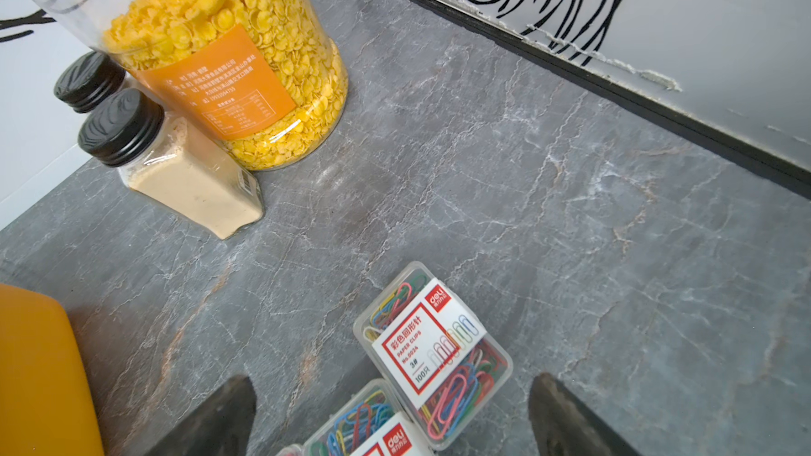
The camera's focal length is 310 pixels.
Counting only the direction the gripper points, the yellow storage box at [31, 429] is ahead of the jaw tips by 3 cm.
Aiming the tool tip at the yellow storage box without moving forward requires 19 cm left and 8 cm down.
